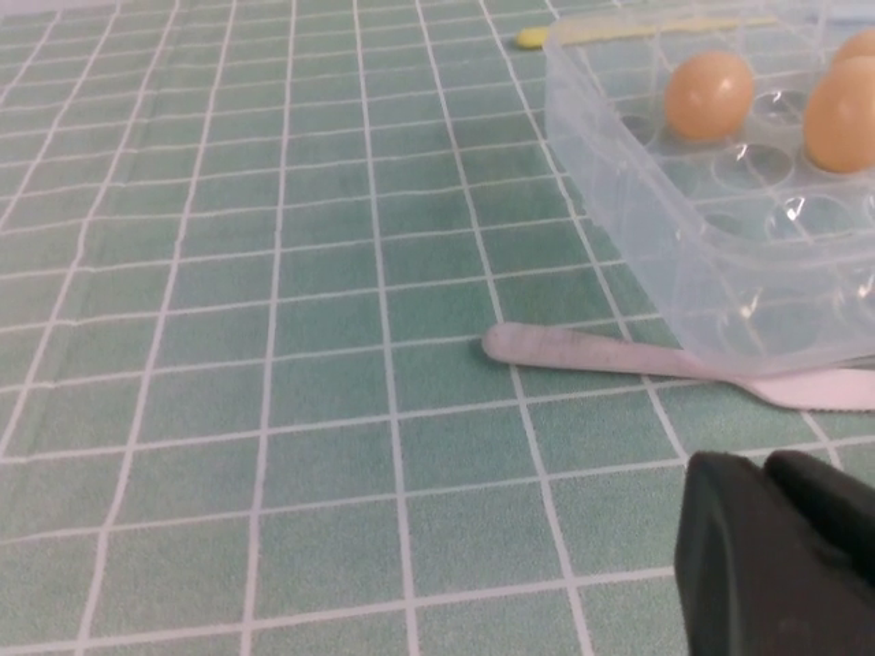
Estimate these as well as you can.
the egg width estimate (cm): 4.3
